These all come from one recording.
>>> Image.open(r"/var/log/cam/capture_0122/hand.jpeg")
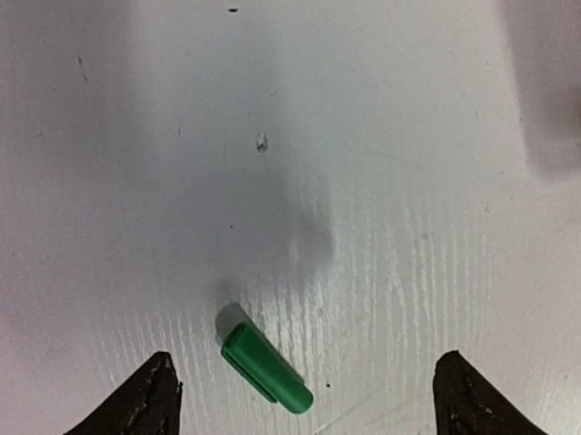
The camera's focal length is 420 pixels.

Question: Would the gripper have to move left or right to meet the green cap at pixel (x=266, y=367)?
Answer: Left

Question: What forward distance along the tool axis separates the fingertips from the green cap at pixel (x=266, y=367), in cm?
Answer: 2.2cm

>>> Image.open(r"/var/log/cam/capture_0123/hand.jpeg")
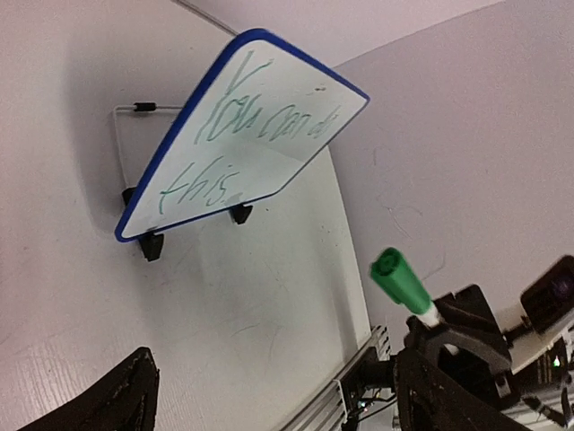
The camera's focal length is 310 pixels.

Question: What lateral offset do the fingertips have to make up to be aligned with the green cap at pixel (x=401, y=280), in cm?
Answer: Right by 4.1cm

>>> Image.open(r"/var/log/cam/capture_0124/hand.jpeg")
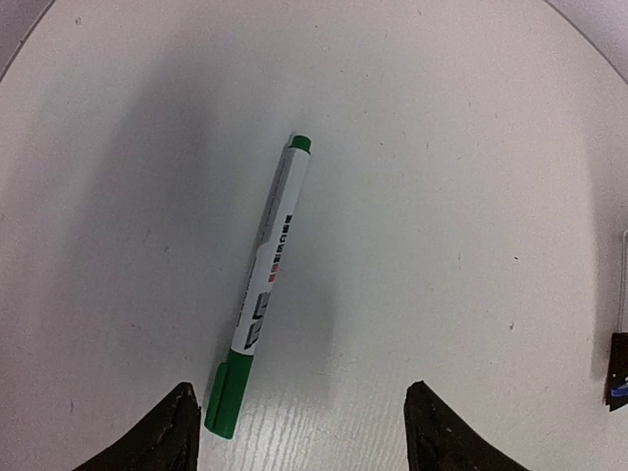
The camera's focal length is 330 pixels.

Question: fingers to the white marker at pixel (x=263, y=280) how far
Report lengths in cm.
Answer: 6.3cm

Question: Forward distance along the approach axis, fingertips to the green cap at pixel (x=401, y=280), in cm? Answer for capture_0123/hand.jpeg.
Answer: 1.5cm

